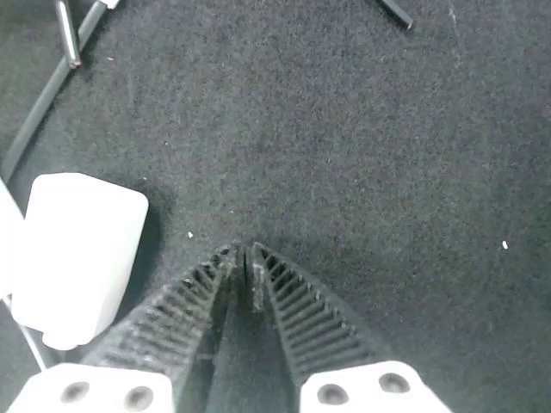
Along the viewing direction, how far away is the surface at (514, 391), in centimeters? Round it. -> 13 centimeters
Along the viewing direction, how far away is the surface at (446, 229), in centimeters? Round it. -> 14 centimeters
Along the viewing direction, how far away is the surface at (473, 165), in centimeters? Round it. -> 14 centimeters
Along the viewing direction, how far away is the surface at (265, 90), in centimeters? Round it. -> 14 centimeters
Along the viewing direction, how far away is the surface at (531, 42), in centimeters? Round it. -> 14 centimeters
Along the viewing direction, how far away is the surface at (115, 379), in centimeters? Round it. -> 7 centimeters
